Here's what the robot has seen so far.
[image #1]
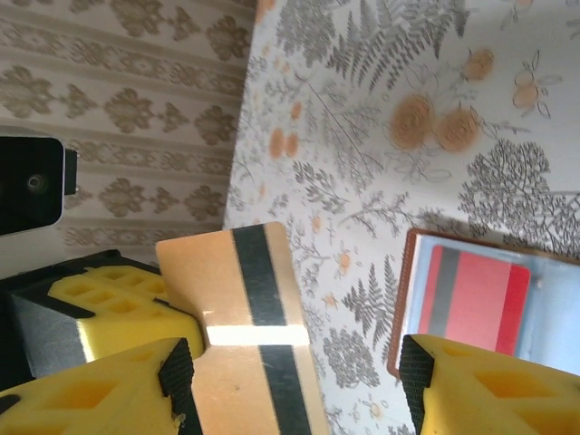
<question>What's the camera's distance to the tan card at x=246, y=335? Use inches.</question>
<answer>Roughly 4.8 in.</answer>
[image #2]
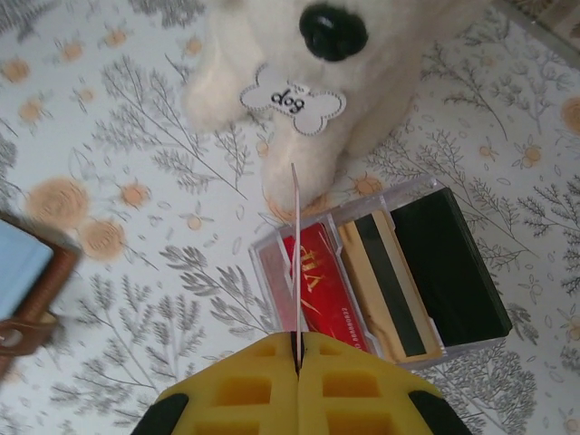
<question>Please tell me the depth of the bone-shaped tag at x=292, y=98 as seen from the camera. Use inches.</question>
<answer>Roughly 7.2 in.</answer>
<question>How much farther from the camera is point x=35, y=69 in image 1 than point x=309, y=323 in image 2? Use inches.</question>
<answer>10.0 in.</answer>
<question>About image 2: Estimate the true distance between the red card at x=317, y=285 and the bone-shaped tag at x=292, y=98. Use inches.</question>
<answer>Roughly 4.3 in.</answer>
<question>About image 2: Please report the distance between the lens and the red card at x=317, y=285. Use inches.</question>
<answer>Roughly 8.5 in.</answer>
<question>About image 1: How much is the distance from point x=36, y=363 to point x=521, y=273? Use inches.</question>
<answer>Roughly 8.5 in.</answer>
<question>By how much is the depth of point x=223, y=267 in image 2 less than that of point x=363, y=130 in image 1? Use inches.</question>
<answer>2.1 in.</answer>
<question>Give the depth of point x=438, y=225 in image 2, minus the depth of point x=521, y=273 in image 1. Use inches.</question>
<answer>1.1 in.</answer>
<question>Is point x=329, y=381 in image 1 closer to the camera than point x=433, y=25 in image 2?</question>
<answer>Nope.</answer>
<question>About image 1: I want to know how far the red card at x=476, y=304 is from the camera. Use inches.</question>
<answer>Roughly 7.6 in.</answer>
